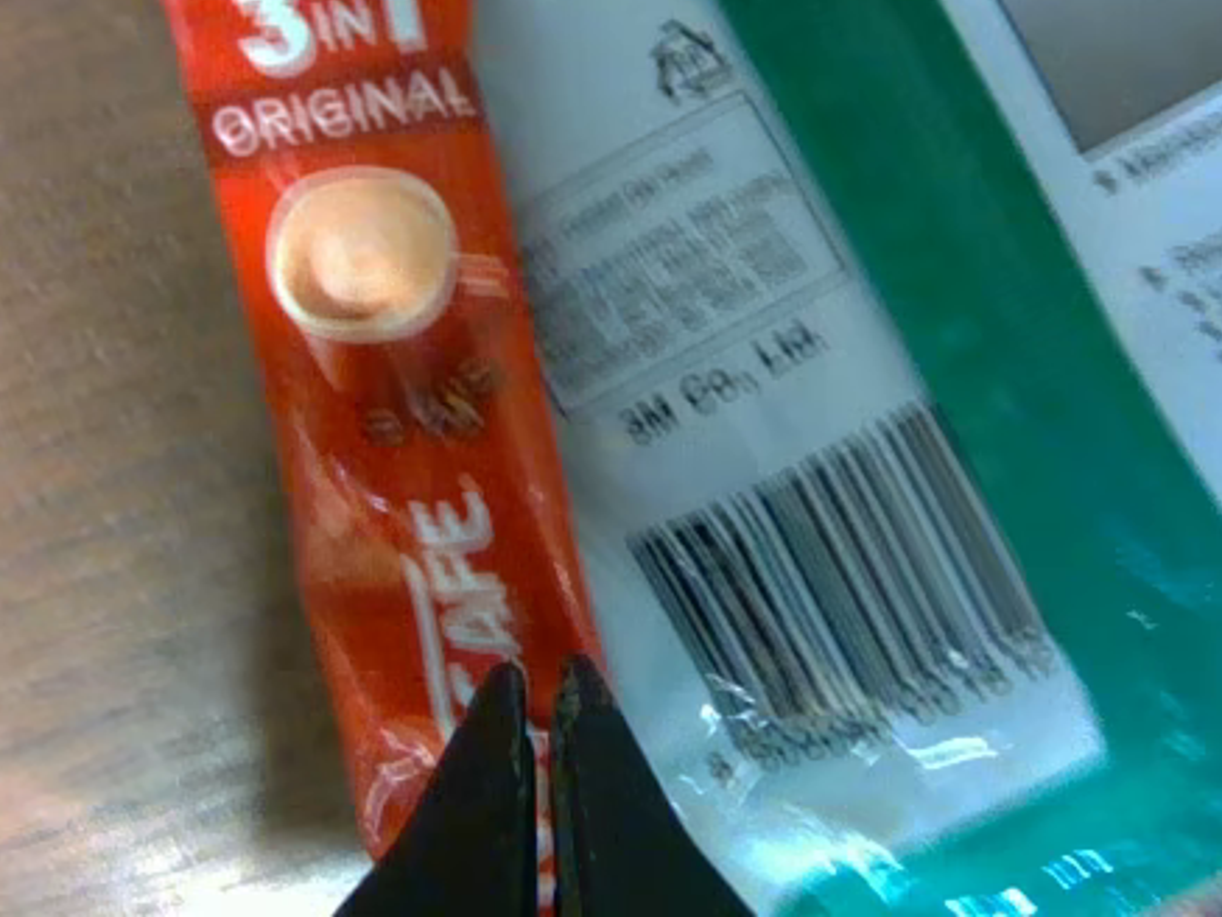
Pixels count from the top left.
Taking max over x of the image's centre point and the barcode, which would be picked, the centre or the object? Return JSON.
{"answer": "the object"}
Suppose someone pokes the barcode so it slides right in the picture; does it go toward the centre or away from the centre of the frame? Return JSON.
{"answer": "away from the centre"}
